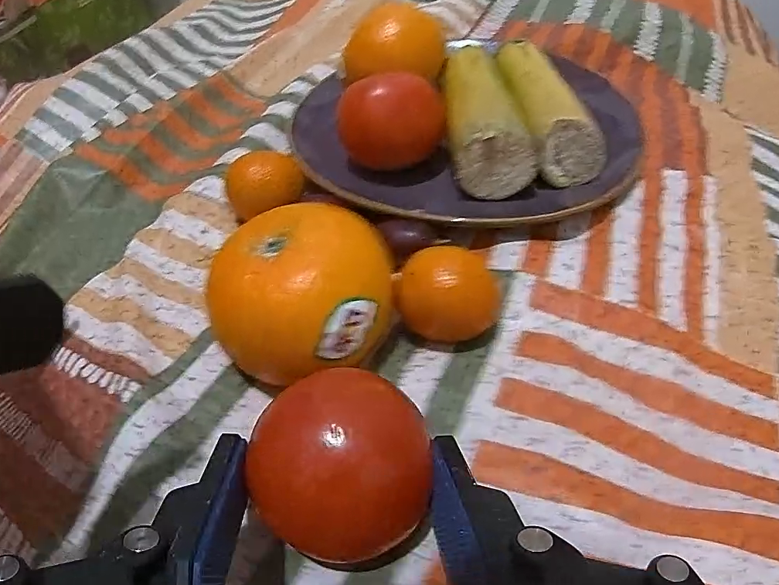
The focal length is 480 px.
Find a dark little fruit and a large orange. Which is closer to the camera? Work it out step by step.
Dark little fruit: pixel (402, 235), depth ≈ 17.7 cm
Large orange: pixel (299, 293), depth ≈ 13.0 cm
Depths: 13.0 < 17.7
Closer: large orange
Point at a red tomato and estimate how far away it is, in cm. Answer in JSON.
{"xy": [340, 463], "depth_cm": 9.5}
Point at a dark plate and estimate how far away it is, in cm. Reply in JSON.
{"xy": [610, 131], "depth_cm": 19.7}
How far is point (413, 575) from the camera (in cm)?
11.1
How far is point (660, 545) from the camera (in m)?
0.096
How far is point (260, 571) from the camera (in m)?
0.117
